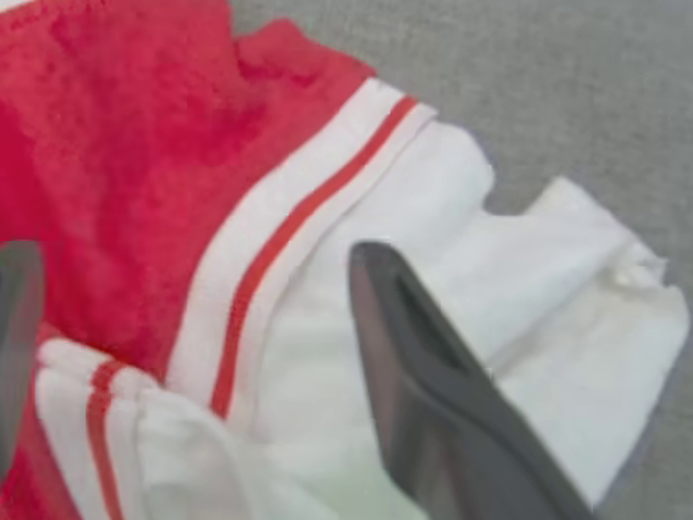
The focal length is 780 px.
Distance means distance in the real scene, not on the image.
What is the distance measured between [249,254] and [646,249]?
0.085m

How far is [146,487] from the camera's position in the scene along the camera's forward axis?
0.115 metres

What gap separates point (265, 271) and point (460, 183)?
5.0 centimetres

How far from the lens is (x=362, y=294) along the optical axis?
0.333 ft

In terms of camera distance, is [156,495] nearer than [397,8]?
Yes

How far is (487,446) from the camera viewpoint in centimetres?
8.0

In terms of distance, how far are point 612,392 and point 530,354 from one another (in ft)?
0.053

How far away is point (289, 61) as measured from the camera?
0.180m

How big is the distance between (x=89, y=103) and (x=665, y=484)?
142mm

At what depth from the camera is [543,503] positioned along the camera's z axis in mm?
75

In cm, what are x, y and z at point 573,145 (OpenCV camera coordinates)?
(5.5, -2.9, 20.4)

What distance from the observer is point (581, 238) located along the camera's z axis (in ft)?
0.566

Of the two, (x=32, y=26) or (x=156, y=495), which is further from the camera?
(x=32, y=26)

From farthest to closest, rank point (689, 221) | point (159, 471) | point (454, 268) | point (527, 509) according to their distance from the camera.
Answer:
point (689, 221)
point (454, 268)
point (159, 471)
point (527, 509)

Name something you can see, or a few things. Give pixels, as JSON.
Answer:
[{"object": "white sleeve", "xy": [344, 403]}]

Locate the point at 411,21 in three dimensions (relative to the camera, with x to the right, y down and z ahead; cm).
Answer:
(1.7, -6.4, 21.1)

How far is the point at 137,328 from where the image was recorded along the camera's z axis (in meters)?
0.144

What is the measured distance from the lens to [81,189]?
0.487 ft
